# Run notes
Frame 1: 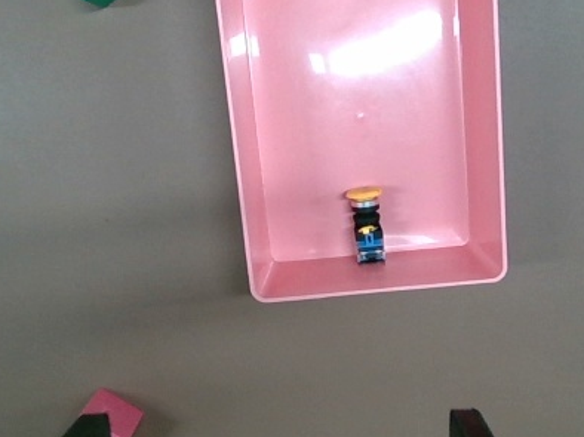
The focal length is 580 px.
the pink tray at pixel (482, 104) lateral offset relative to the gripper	Right 16.9cm.
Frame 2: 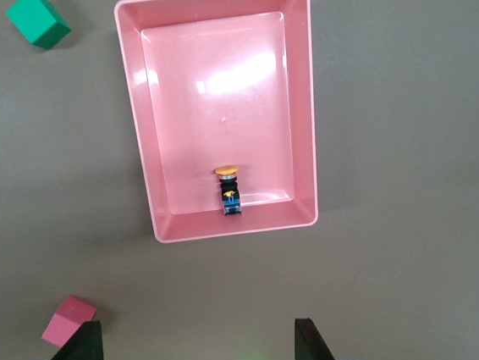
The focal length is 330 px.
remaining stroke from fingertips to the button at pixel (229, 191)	37.4cm.
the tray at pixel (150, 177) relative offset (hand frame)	Left 8.8cm, up 6.2cm, forward 32.1cm.
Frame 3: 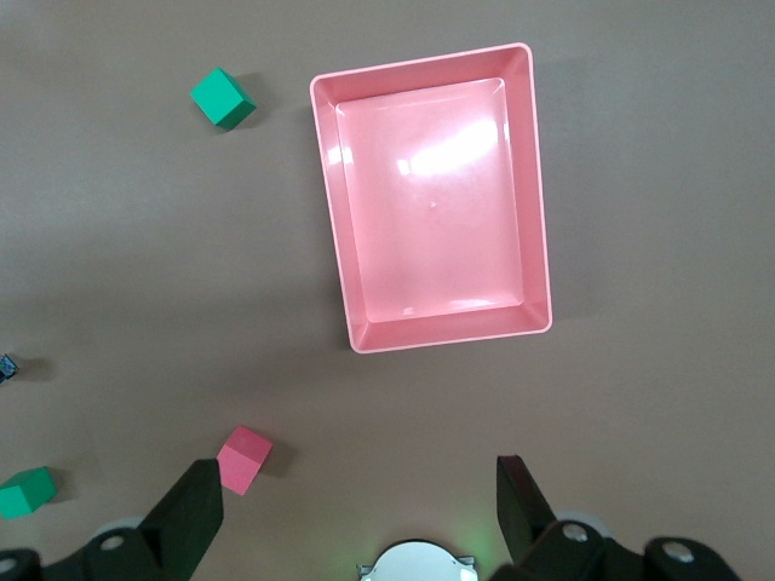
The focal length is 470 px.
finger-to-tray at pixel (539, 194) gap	43.8cm.
